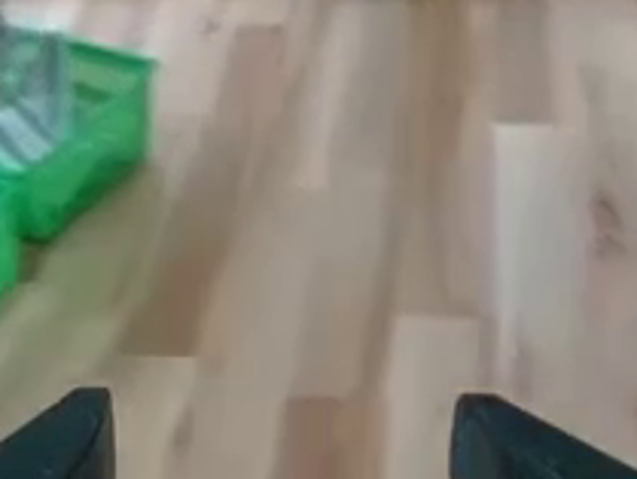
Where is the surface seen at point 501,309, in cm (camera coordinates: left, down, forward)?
(-8.0, 3.1, 45.0)

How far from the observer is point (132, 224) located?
51.6 cm

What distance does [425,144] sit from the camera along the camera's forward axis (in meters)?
0.545

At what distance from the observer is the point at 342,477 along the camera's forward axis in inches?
15.34

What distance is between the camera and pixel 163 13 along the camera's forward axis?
0.683 metres

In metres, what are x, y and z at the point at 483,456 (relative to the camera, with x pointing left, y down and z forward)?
(-0.016, 0.021, 0.097)

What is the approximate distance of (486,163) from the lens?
0.527 metres

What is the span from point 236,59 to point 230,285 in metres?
0.205

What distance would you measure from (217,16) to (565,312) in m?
0.340

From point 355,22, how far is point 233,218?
196 millimetres

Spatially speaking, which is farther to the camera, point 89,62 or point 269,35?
point 269,35

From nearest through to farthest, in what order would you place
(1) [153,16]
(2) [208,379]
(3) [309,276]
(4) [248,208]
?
(2) [208,379] → (3) [309,276] → (4) [248,208] → (1) [153,16]

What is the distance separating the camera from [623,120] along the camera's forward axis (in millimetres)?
544

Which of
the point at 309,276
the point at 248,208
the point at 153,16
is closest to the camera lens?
the point at 309,276

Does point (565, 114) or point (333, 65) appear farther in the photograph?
point (333, 65)

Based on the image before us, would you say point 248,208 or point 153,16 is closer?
point 248,208

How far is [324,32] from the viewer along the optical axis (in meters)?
0.640

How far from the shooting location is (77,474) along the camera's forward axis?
0.081m

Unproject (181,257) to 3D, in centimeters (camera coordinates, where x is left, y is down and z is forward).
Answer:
(7.0, 0.9, 49.4)

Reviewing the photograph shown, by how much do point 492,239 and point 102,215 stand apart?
203mm

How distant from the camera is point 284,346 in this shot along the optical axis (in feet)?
1.457

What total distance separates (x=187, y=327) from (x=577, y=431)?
17.6cm

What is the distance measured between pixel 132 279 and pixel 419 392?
156 mm
